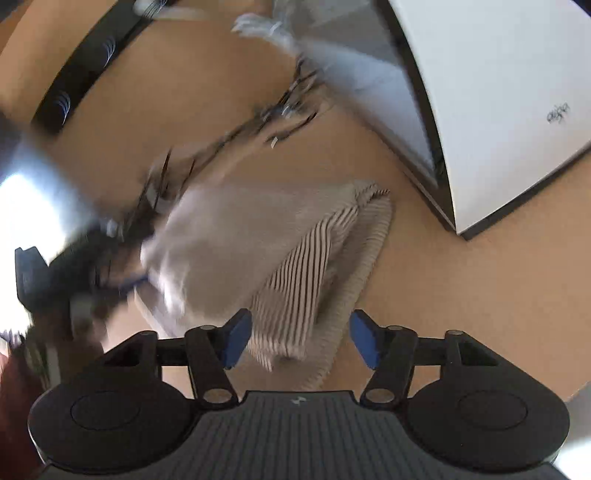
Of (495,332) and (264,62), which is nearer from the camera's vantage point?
(495,332)

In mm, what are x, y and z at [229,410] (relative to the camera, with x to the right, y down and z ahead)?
(-15, 34, 51)

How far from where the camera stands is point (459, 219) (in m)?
0.16

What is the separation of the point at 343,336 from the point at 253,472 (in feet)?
0.57

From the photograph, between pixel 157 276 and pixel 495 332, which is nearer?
pixel 495 332

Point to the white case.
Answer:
[499, 92]

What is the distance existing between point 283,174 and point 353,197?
15.0cm

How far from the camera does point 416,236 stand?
215 millimetres

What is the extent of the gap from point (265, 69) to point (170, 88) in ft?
0.56

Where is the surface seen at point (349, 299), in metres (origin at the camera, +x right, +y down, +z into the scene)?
(0.037, 0.037, 0.207)

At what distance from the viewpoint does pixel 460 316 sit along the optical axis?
0.17 m

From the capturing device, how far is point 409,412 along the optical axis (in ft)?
0.16

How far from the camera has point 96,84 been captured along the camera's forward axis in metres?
0.32

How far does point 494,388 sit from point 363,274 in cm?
16.8

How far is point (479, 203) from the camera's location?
150 mm

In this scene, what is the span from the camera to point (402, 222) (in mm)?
229

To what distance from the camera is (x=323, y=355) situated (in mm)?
188

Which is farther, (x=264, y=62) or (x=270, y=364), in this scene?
(x=264, y=62)
